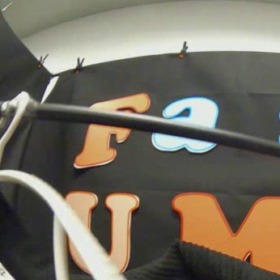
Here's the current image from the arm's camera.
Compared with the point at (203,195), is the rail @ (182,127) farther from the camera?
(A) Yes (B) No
B
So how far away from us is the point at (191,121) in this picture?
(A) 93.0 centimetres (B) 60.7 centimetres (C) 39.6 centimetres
A
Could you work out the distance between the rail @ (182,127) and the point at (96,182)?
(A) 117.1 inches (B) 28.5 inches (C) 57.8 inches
B
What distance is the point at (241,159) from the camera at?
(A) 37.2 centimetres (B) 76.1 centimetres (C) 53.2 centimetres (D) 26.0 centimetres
B
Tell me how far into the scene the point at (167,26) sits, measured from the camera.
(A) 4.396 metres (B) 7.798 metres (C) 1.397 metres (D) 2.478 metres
C
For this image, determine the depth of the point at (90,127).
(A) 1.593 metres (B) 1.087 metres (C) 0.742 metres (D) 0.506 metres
B
